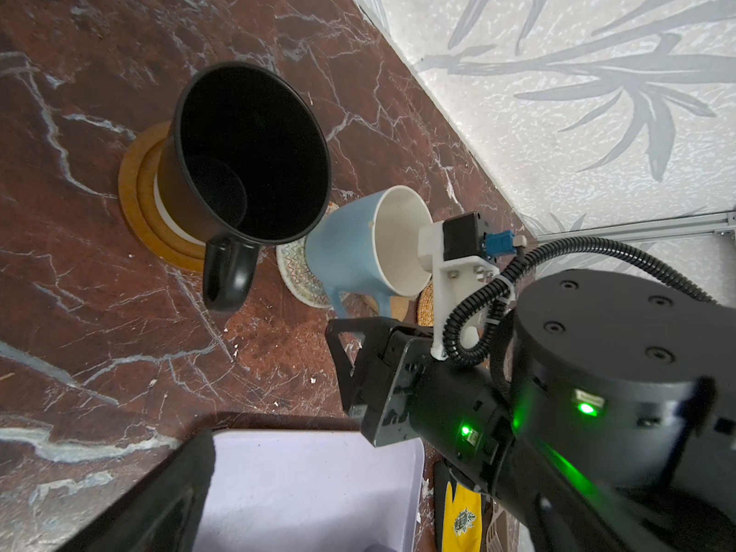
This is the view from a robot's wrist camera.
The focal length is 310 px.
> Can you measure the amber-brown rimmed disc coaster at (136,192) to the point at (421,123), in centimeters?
38.6 cm
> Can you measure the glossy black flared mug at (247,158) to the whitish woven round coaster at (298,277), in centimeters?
10.9 cm
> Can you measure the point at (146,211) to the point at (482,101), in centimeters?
52.5 cm
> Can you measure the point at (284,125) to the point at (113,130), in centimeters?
11.8 cm
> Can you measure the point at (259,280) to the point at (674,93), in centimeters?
62.6 cm
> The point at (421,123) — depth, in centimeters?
46.6 cm
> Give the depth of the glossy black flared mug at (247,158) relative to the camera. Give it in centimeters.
23.0 cm
